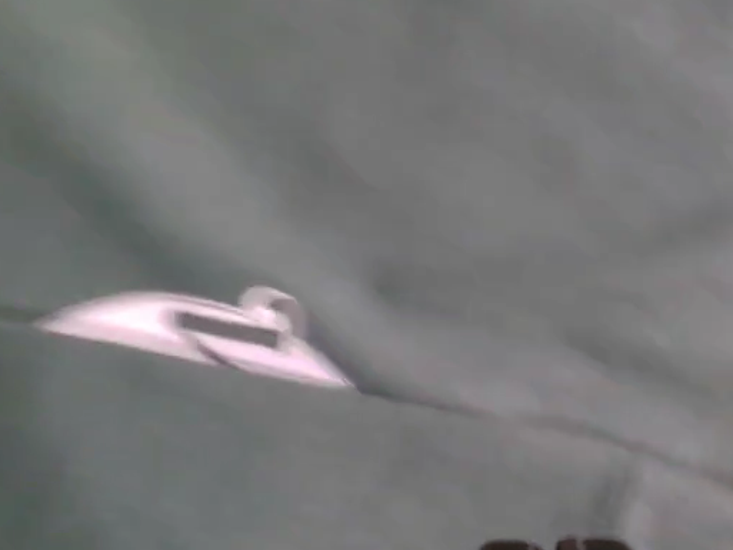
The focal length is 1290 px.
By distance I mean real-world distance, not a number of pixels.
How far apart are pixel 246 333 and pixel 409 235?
1.36 inches

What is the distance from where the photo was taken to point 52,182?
24.2cm

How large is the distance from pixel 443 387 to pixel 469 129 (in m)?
0.05

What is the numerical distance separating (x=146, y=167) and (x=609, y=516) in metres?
0.10

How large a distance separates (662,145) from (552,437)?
5.9cm

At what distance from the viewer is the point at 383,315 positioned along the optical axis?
0.24 m

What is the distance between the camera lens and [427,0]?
9.63 inches

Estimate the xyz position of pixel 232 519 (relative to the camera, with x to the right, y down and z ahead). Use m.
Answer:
(-0.024, 0.044, 0.235)

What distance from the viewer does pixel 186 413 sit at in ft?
0.78

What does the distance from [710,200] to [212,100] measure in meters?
0.09

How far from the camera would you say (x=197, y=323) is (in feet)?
0.78

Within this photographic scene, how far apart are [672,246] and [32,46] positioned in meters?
0.12

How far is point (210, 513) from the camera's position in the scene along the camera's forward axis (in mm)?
235

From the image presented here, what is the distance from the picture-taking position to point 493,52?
0.798 feet

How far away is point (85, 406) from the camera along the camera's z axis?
238 mm

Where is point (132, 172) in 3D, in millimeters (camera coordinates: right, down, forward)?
(-42, -19, 241)

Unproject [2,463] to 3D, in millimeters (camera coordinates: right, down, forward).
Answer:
(-64, 33, 237)

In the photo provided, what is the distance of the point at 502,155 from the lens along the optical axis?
24.1 centimetres
